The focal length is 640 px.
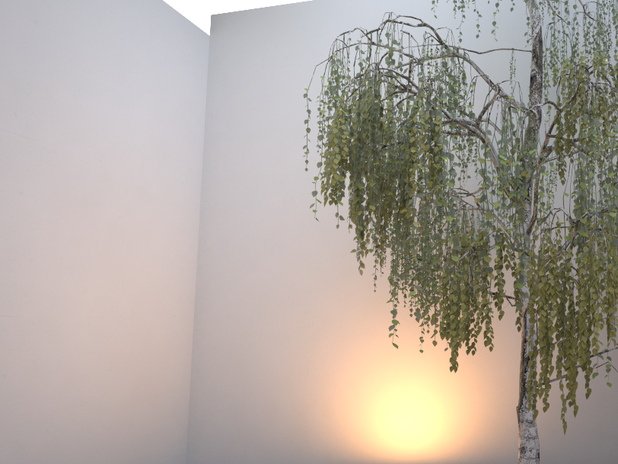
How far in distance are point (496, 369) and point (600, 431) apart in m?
0.71

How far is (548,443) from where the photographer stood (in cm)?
339

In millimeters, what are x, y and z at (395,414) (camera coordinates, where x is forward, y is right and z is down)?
(3875, 507, 1109)

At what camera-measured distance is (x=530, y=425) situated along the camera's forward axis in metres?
2.94

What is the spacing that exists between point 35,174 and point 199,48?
1.65 meters

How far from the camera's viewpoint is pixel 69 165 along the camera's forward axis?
13.1ft

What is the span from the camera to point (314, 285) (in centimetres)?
432

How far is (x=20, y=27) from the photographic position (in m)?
3.83

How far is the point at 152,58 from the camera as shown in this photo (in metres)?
4.60

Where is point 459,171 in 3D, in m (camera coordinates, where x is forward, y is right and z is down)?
(3.99, 0.90, -0.39)

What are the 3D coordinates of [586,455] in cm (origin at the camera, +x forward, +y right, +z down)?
(326, 152, 125)

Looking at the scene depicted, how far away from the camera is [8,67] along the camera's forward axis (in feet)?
12.3

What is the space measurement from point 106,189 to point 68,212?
0.96ft

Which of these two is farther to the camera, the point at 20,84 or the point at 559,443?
the point at 20,84

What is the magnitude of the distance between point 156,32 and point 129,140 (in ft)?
2.52

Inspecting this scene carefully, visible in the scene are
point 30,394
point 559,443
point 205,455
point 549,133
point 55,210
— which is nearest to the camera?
point 549,133

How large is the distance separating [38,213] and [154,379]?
1.19 m

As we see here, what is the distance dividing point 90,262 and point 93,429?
91cm

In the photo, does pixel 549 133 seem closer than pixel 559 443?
Yes

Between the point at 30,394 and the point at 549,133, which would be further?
the point at 30,394

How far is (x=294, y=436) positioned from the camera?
417 cm

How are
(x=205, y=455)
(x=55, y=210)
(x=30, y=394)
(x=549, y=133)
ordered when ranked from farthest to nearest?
(x=205, y=455) → (x=55, y=210) → (x=30, y=394) → (x=549, y=133)

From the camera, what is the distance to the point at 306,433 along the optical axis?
4135 mm
